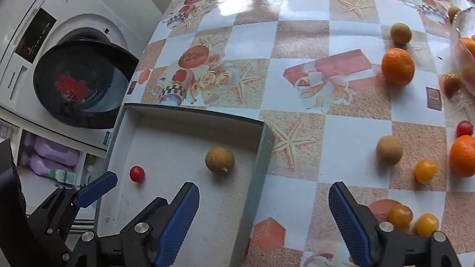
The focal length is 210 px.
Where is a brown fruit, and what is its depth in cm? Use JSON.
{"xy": [219, 159], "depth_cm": 18.0}
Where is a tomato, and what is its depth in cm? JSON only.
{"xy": [137, 173], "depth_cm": 21.3}
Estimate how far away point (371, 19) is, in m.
0.205
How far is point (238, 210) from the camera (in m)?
0.182
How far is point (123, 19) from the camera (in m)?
0.748
